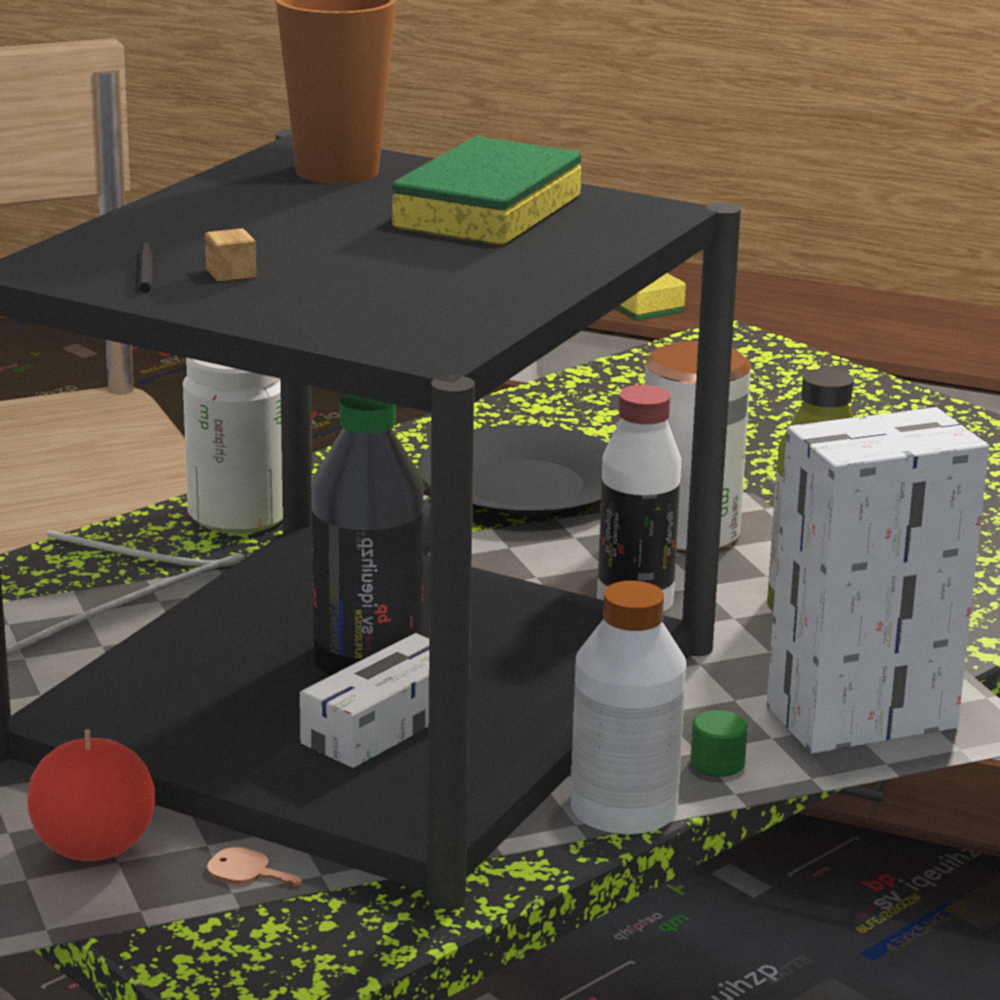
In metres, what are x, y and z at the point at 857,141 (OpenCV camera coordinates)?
(0.520, -0.522, 3.544)

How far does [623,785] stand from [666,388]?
13.72 inches

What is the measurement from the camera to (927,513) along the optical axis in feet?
4.20

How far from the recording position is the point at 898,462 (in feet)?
4.13

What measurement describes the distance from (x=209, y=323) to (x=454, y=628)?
0.601 feet

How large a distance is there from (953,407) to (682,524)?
0.34 m

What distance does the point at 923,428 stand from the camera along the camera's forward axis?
1.29 meters

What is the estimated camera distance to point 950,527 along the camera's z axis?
1.29 metres

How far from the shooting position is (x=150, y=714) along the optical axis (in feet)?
4.29

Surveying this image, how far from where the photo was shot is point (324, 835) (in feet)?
3.96

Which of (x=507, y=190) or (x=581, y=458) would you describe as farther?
(x=581, y=458)

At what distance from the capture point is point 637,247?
1.25 metres

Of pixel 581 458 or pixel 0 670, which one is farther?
pixel 581 458

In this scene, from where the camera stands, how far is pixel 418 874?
3.893 ft

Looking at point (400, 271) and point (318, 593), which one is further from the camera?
point (318, 593)

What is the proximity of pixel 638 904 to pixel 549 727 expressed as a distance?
1.35 meters

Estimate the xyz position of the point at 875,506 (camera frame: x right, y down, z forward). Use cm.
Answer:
(19.5, 0.3, 126.6)
